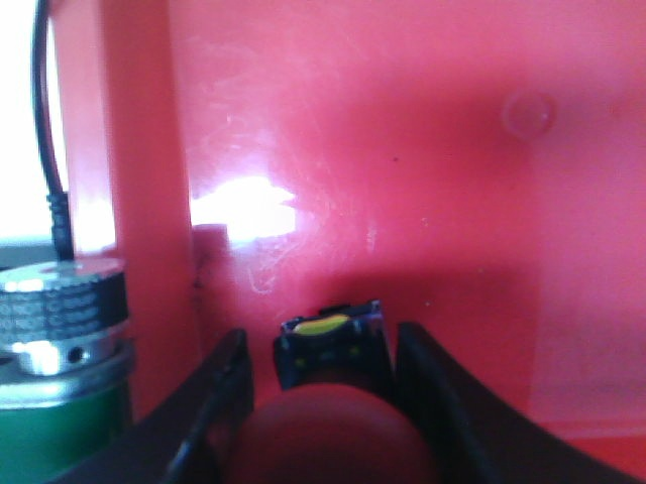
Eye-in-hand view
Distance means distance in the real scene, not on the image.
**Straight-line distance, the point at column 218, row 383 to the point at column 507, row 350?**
Roughly 11.7 cm in a straight line.

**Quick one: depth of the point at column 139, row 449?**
The camera is 7.0 cm from the point at column 139, row 449.

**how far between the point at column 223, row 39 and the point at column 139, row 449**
Looks like 13.3 cm.

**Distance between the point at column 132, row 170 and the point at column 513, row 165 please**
~12.1 cm

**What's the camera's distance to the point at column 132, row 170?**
About 15.1 cm from the camera.

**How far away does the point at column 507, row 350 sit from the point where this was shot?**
It's 17.0 cm away.

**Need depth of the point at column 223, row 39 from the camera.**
16.4 cm, roughly.

